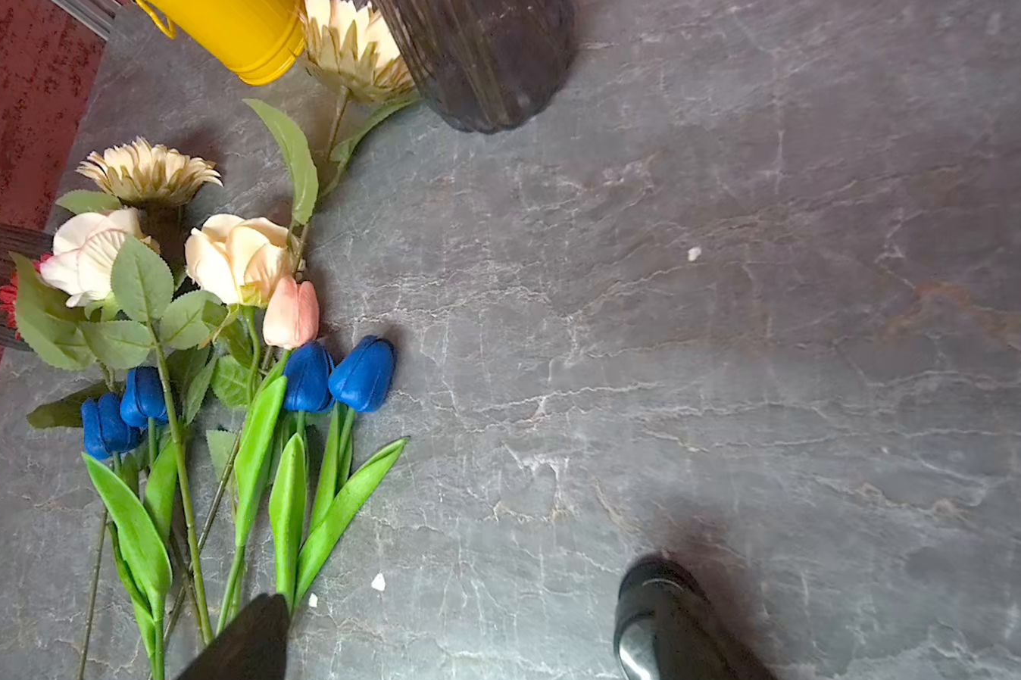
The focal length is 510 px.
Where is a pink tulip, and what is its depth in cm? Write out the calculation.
Position in the image: (294, 315)
Edges: (285, 347), (299, 283)
Apparent size = sqrt((299 - 285)**2 + (347 - 283)**2) = 66 px
Actual size ~ 4.1 cm
Distance = focal length * actual size / apparent size = 510 * 4.1 / 66 = 31.7 cm
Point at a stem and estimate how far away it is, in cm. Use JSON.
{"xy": [97, 561], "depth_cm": 38.0}
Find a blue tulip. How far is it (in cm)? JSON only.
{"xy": [360, 381], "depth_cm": 29.8}
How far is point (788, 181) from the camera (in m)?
0.250
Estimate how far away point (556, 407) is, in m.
0.274
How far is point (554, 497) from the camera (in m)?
0.263
